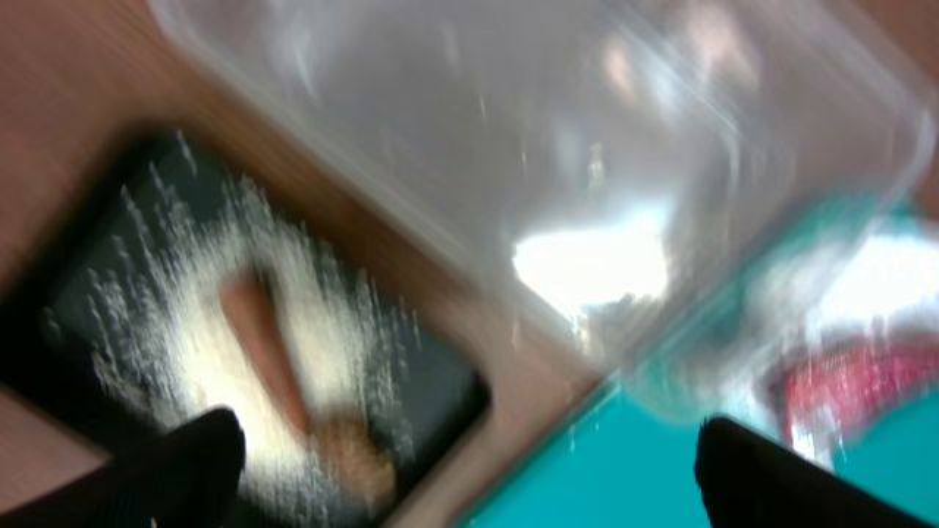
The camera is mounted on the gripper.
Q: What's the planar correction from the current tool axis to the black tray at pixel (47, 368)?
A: Left 27.7 cm, down 12.4 cm.
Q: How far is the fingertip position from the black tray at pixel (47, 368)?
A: Roughly 35.1 cm.
